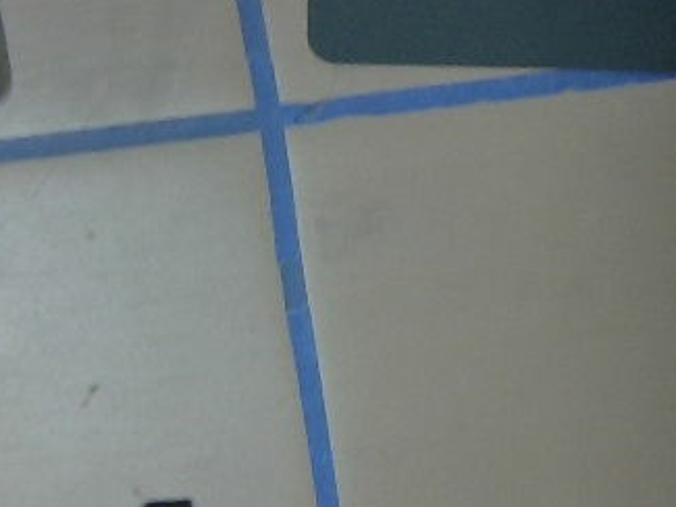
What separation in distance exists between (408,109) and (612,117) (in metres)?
0.09

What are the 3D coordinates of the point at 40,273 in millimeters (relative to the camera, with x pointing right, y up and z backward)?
(-125, -8, -421)

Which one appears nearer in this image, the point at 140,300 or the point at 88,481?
the point at 140,300

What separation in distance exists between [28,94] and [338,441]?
19.8 centimetres

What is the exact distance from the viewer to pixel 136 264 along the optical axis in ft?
1.37

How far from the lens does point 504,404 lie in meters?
0.43

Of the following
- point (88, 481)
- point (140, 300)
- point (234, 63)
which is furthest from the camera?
point (88, 481)

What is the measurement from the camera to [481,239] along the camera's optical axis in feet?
1.33

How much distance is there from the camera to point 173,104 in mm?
395

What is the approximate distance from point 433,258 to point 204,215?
0.321 feet

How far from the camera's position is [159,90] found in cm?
39.4

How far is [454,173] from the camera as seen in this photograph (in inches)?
15.66

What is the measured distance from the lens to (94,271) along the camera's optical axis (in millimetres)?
419

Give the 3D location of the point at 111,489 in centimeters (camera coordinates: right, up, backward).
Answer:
(-10.0, -10.4, -45.1)

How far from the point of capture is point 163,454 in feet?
1.46

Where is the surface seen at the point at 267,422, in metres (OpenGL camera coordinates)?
(-0.031, -0.074, -0.437)

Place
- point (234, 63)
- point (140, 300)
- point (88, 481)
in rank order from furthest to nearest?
1. point (88, 481)
2. point (140, 300)
3. point (234, 63)

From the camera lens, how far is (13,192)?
0.41m

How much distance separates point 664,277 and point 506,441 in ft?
0.33

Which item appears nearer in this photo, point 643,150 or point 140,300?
point 643,150

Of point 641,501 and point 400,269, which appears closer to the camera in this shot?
point 400,269

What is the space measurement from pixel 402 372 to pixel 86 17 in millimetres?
199

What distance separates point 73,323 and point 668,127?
26.5cm
